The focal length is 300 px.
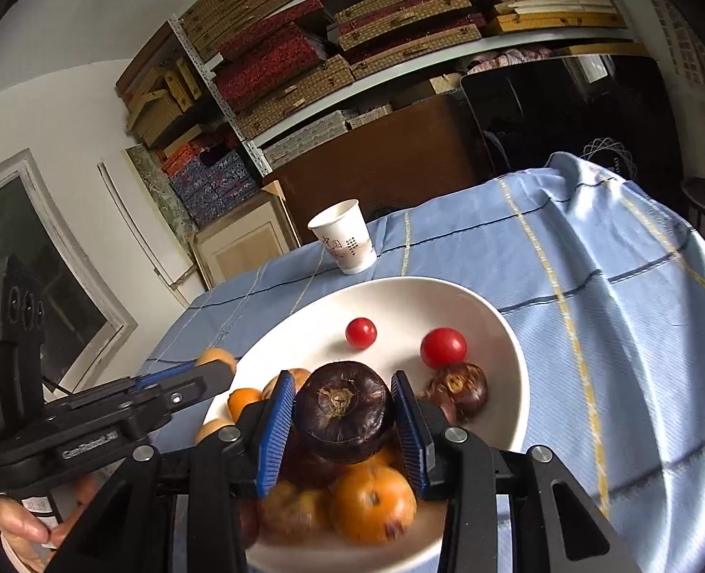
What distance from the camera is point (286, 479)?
13.7 cm

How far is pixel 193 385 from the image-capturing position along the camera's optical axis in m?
0.128

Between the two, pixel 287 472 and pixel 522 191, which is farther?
pixel 522 191

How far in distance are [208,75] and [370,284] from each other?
136.0cm

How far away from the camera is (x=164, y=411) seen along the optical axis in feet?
0.347

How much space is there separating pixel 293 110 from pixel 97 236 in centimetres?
108.8

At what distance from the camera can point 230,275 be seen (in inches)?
56.69

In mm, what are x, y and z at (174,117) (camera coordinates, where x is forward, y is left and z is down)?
(1162, 918, -906)

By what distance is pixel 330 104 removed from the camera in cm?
102.0

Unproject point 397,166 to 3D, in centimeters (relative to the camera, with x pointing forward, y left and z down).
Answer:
(108.3, -17.6, -46.8)

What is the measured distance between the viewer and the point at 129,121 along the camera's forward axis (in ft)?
3.698

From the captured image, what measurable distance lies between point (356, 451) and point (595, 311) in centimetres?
19.9

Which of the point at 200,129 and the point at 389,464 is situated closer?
the point at 389,464

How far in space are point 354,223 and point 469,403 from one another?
0.879ft

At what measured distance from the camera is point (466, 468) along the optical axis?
0.061 meters

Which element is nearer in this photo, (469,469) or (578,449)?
(469,469)

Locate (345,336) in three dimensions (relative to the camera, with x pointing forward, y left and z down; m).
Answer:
(0.279, 0.006, 0.047)

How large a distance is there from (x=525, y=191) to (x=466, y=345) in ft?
0.972

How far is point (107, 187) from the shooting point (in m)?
1.072

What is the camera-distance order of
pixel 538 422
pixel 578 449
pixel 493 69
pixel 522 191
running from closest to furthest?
pixel 578 449, pixel 538 422, pixel 522 191, pixel 493 69

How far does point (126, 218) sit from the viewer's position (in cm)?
116.6

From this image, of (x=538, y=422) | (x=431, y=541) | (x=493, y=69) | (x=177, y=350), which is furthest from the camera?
(x=493, y=69)

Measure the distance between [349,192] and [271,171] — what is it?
1.243 ft
